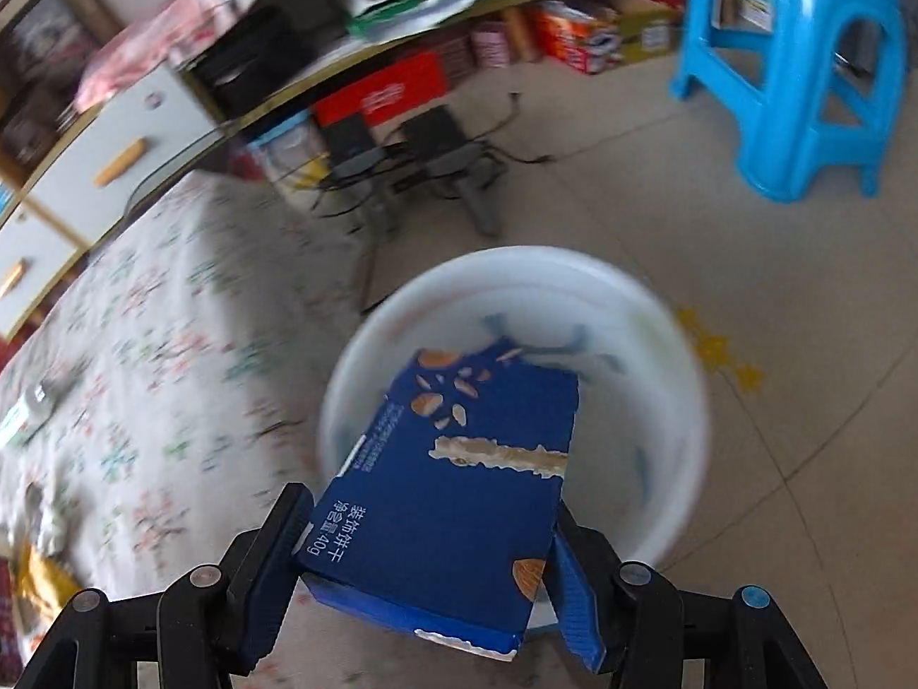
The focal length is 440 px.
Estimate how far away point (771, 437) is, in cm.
39.6
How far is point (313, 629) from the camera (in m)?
0.168
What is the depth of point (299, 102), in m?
0.716
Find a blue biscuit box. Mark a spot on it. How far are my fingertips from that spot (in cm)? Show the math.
Where the fingertips would meet: pixel (423, 500), depth: about 12.9 cm
Blue biscuit box: pixel (431, 531), depth: about 9.6 cm
Ahead = object depth - fingertip depth = 9.6 - 12.9 = -3.3 cm
Right of the fingertips: about 0.1 cm
Down from the fingertips: about -0.2 cm
Total distance = sqrt(ahead^2 + right^2 + down^2) = sqrt((-3.3)^2 + 0.1^2 + (-0.2)^2) = 3.3 cm
